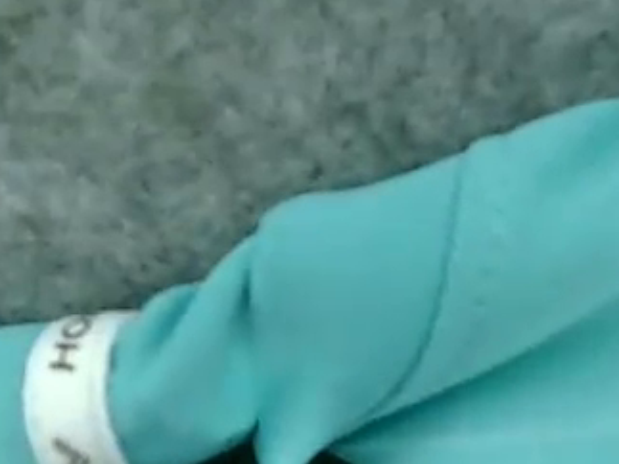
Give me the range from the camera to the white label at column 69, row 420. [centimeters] 10.3
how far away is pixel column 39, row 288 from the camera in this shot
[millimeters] 102
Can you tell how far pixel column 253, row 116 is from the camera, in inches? 3.8
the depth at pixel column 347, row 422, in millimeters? 105
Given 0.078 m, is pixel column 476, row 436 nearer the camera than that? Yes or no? No
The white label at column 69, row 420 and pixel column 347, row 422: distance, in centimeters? 3.4
